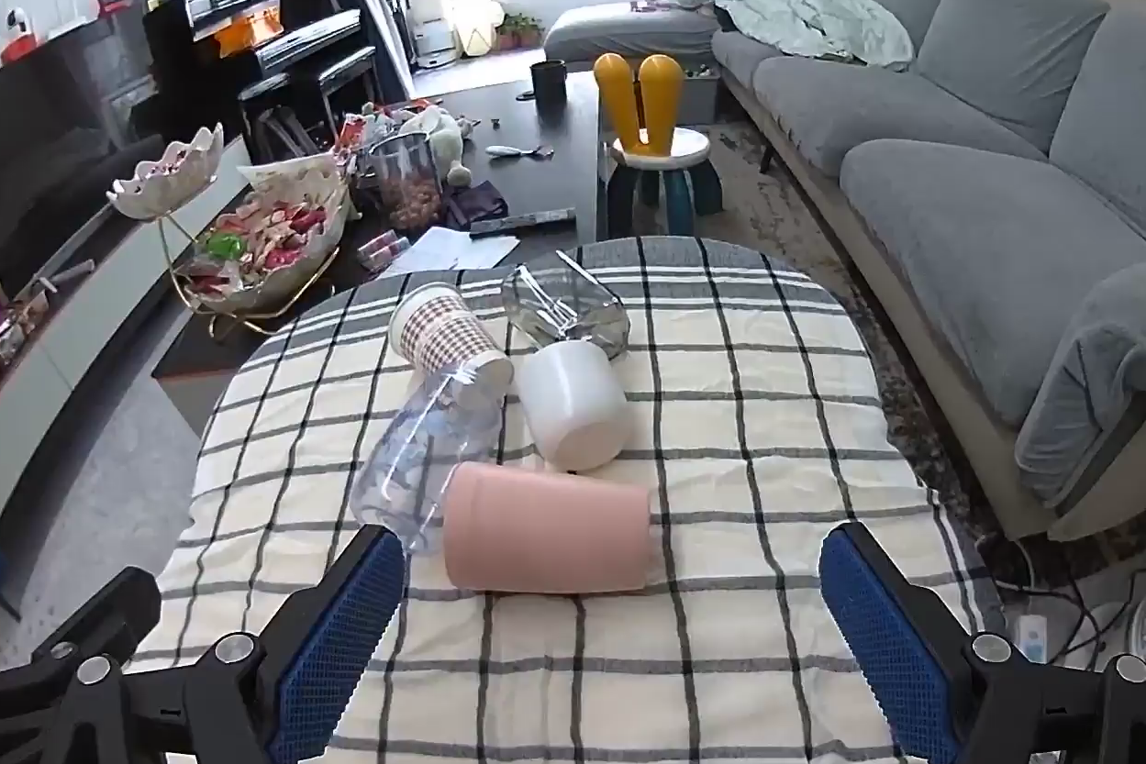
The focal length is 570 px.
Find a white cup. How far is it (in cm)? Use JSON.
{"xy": [569, 393], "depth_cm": 35.6}
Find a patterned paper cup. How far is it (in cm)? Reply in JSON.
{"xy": [437, 335], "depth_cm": 40.8}
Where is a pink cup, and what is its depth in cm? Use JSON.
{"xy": [518, 529], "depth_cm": 28.2}
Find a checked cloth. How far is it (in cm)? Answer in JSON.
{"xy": [676, 757], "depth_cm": 24.1}
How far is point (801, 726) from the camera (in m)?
0.243
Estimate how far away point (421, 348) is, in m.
0.411
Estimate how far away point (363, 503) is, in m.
0.305
